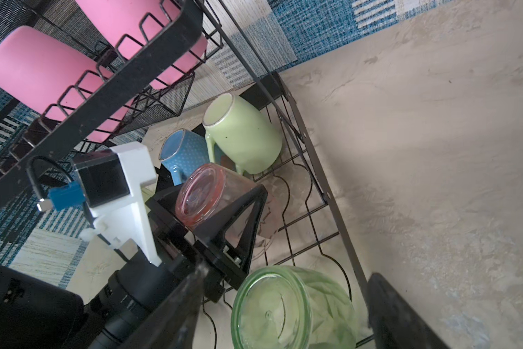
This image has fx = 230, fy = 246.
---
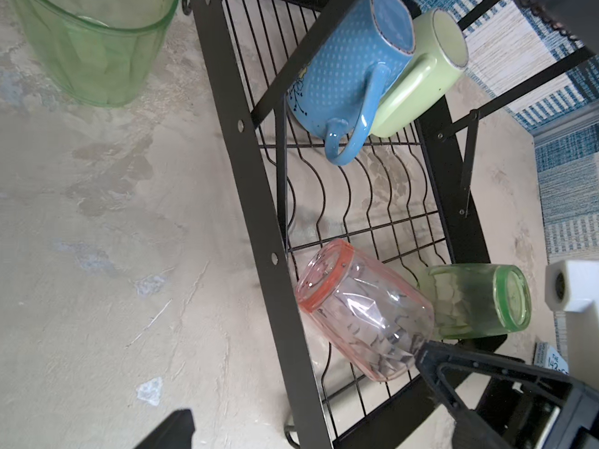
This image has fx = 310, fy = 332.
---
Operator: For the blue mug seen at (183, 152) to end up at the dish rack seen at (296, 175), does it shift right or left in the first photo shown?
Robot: Right
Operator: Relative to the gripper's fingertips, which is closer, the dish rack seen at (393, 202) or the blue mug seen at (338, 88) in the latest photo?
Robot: The blue mug
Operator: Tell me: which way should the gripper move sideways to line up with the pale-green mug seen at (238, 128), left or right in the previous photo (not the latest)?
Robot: Left
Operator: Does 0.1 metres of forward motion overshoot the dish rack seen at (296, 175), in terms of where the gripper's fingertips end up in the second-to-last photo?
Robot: No
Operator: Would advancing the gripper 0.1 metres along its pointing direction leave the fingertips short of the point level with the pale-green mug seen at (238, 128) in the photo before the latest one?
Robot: Yes
